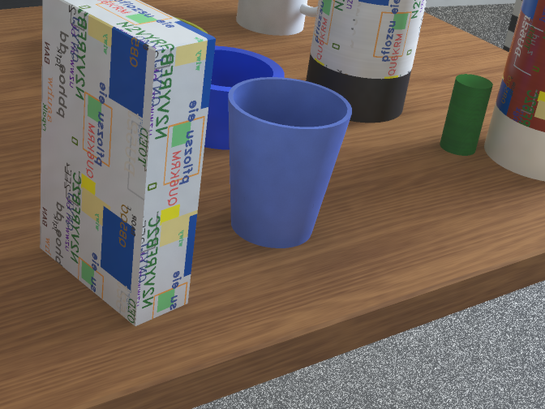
The distance from the camera to the cylinder at 465,114 is 76 centimetres.
Comparing the cup at 281,157 and the box at 123,149, the smaller distance from the camera belongs to the box.
Along the camera's viewing axis, the spot at pixel 105,198 is 51 centimetres out.
Of the two, the spot at pixel 150,242 and the spot at pixel 341,128, the one nearest the camera is the spot at pixel 150,242.
From the lens, the spot at pixel 49,161 is about 54 centimetres away.
In camera coordinates, the spot at pixel 31,147 has a depth of 69 centimetres.
The estimated depth of the spot at pixel 239,71 from the camera is 78 centimetres.
